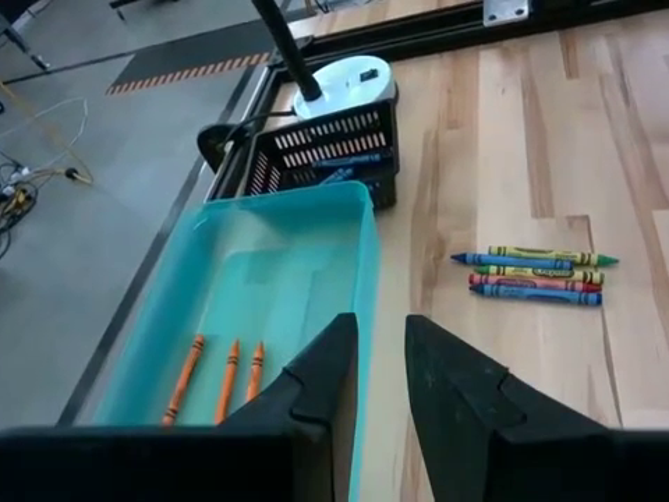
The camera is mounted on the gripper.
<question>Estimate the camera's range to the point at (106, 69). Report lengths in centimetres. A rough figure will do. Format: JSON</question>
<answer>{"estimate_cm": 331}</answer>
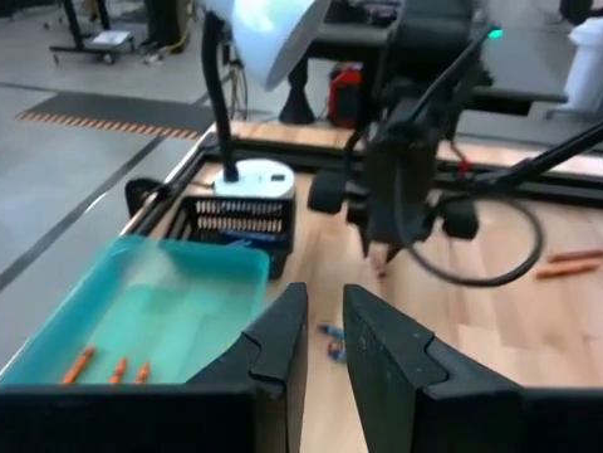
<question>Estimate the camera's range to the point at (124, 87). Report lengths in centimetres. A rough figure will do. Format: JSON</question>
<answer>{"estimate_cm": 335}</answer>
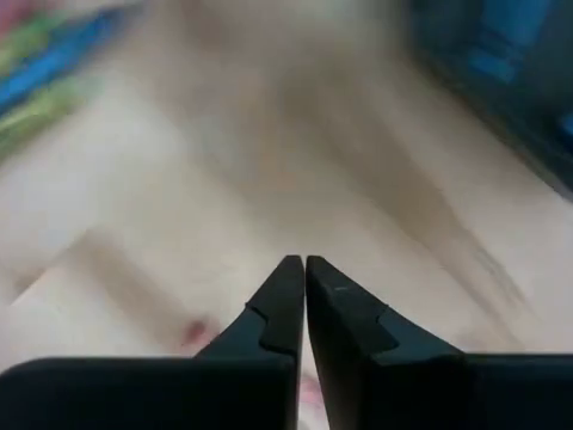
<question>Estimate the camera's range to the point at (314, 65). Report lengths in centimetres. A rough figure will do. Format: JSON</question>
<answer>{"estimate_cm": 13}</answer>
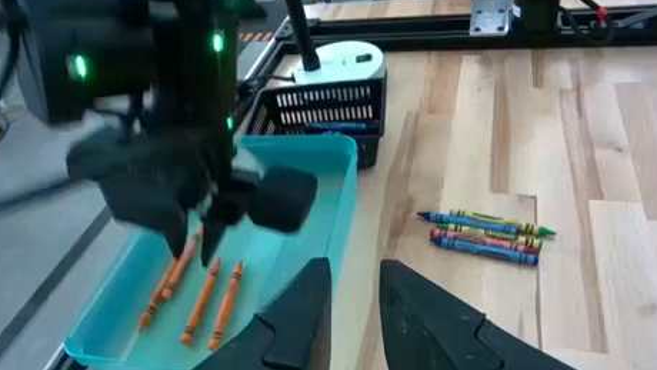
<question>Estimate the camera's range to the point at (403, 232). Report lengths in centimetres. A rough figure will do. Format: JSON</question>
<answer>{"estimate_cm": 44}</answer>
